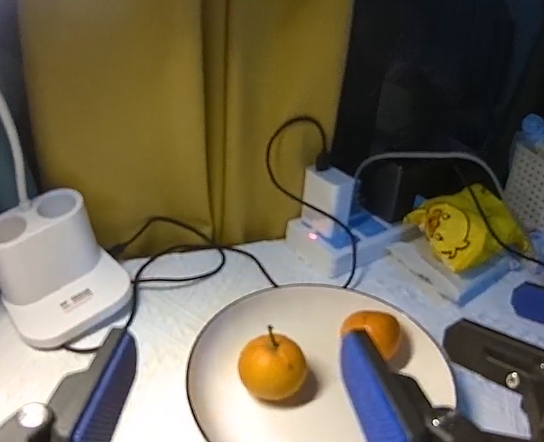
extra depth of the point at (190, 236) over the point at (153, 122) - 9.5 centimetres.
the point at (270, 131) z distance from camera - 34.8 centimetres.
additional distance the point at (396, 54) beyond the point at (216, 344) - 17.0 centimetres.
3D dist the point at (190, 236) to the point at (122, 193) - 8.7 centimetres.
